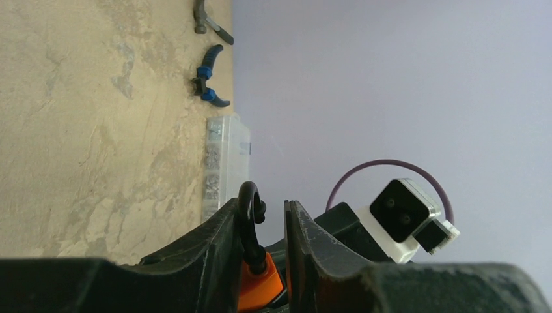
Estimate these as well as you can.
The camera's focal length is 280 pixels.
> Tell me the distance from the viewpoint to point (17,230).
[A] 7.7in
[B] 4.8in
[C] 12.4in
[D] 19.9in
A
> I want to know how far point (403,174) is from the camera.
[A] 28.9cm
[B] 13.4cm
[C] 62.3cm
C
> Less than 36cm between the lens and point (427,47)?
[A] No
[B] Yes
A
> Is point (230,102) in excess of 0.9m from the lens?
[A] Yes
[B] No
B
